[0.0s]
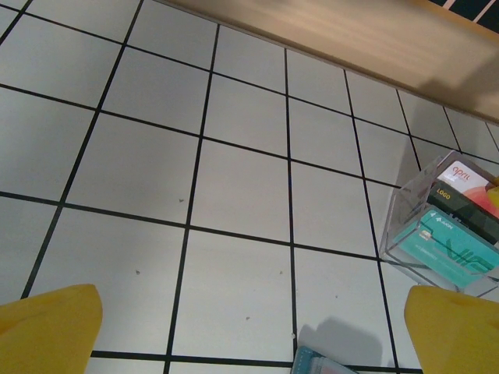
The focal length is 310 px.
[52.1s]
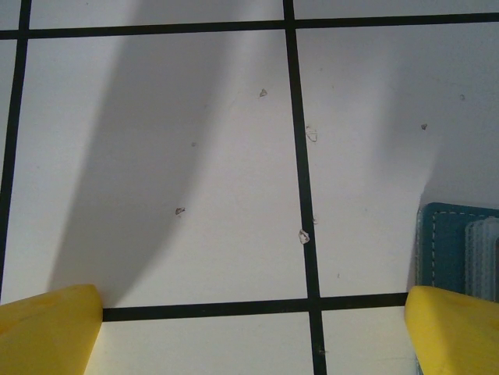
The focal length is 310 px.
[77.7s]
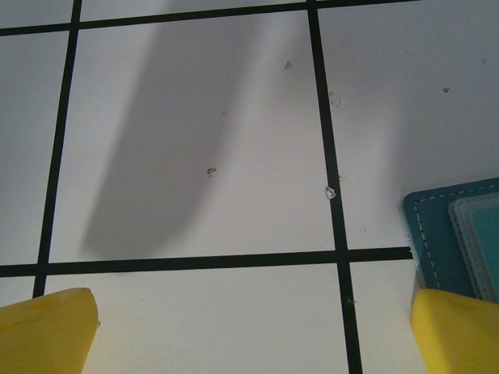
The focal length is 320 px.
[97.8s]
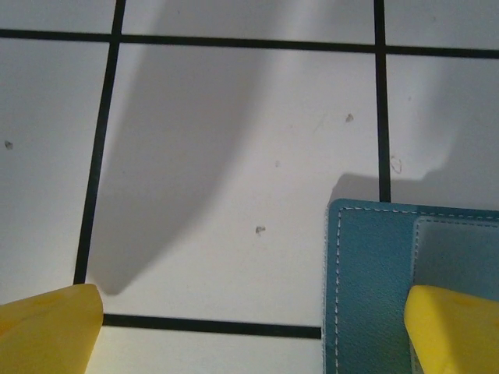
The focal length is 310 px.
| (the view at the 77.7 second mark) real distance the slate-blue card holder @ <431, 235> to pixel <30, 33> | 0.174 m |
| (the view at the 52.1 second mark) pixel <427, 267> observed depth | 0.097 m |
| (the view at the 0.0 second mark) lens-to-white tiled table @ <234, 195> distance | 0.296 m |
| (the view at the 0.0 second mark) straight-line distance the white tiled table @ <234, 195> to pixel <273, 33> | 0.295 m |
